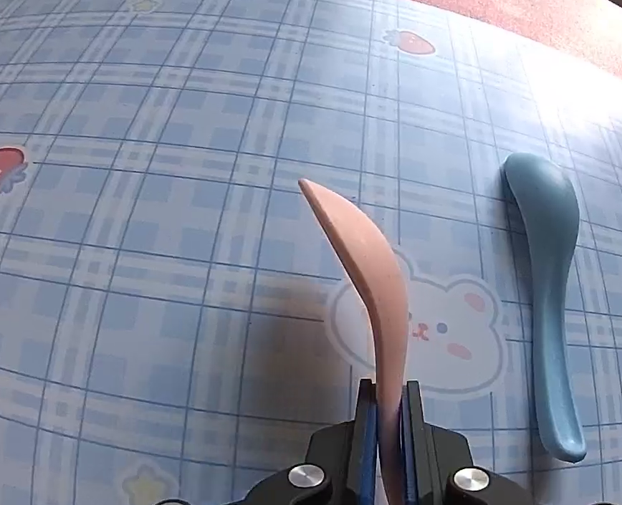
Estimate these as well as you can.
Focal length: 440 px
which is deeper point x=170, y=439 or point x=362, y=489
Point x=170, y=439.
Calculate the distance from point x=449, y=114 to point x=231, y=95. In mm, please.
About 105 mm.
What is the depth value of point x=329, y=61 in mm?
About 210 mm.
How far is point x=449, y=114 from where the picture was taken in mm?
About 203 mm.
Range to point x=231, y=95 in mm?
About 188 mm.
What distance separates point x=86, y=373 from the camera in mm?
About 125 mm.
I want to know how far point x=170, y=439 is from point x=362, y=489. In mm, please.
About 71 mm.
